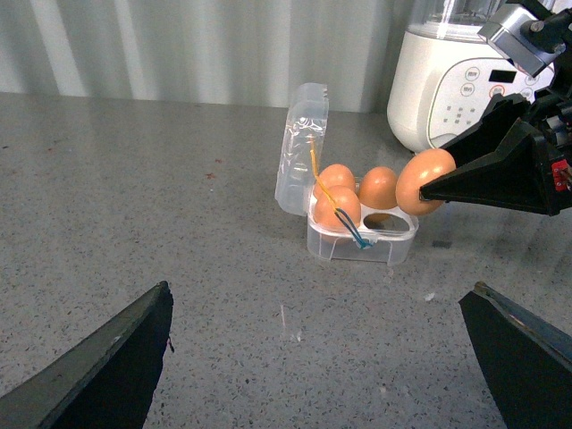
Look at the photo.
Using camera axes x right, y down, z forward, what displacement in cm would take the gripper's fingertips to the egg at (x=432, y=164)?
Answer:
(10.2, -6.3, 16.7)
